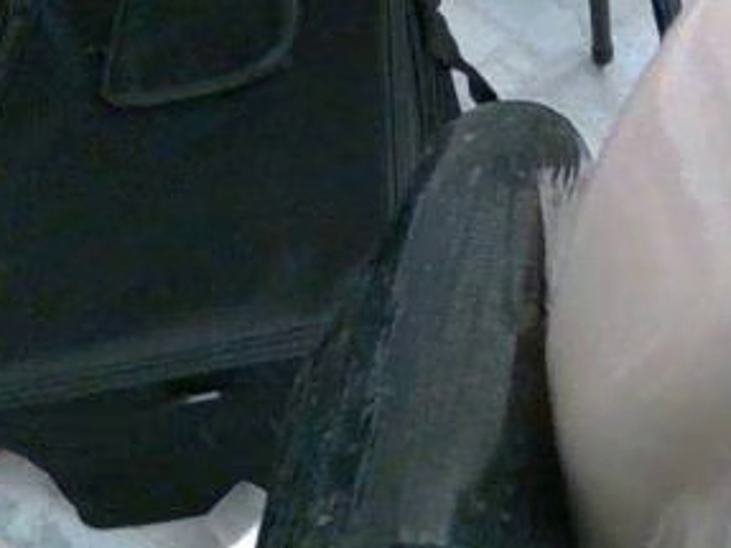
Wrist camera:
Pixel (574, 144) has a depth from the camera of 3.2in.
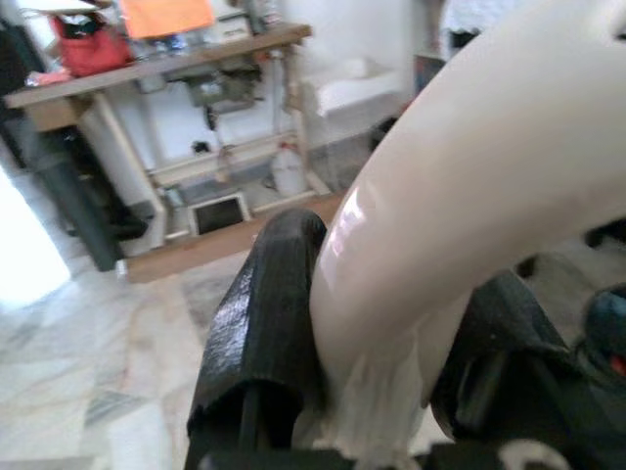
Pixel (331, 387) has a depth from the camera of 2.6in.
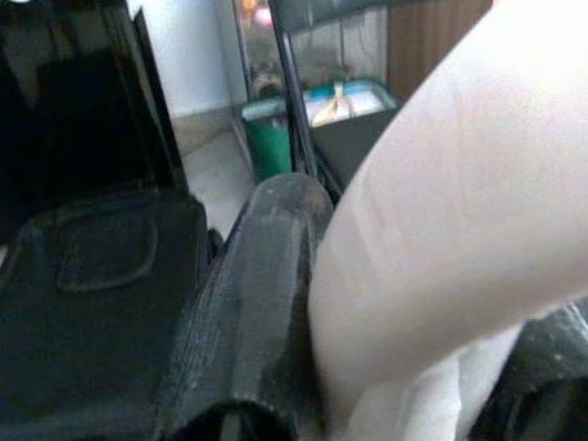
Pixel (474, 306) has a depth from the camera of 2.4in.
